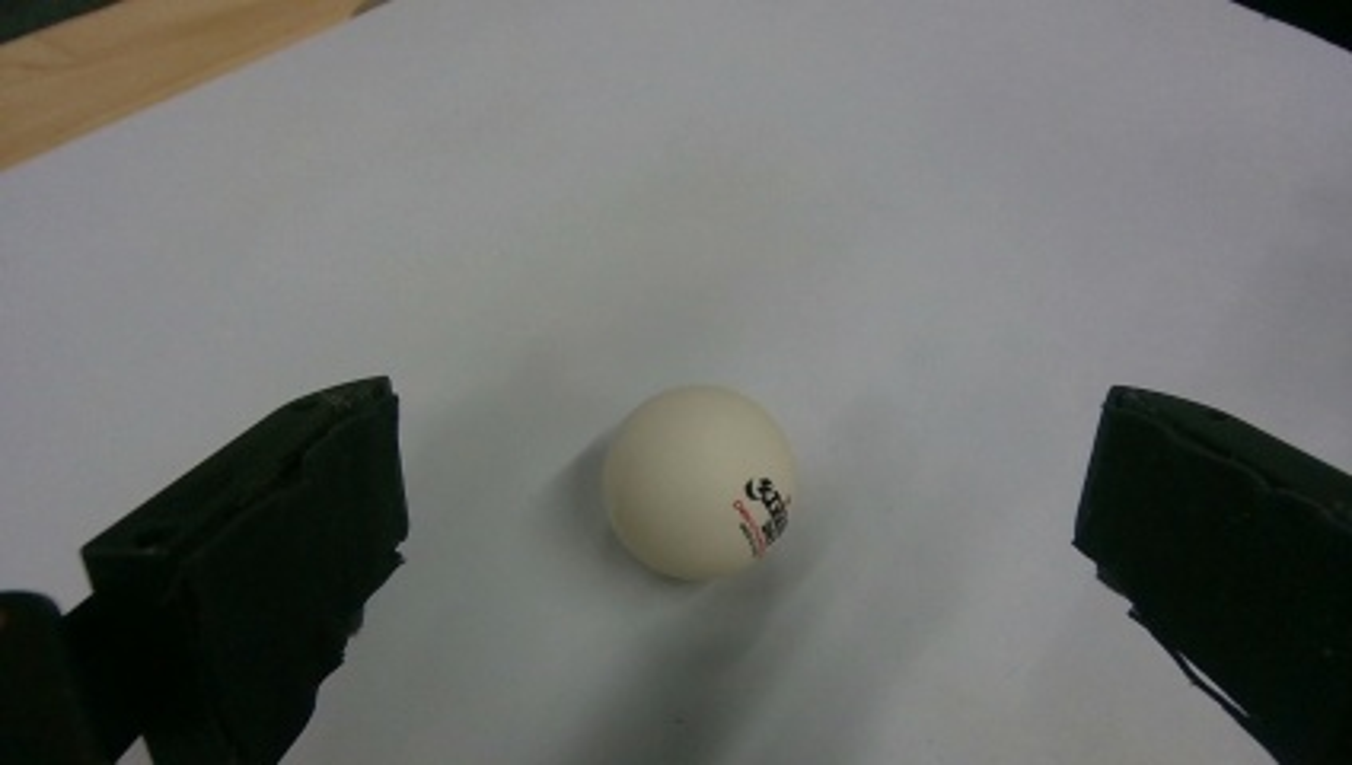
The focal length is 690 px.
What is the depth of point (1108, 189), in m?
0.23
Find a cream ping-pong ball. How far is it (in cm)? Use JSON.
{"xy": [696, 473], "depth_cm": 12.9}
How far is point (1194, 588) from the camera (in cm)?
6.4
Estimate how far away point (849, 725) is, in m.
0.14
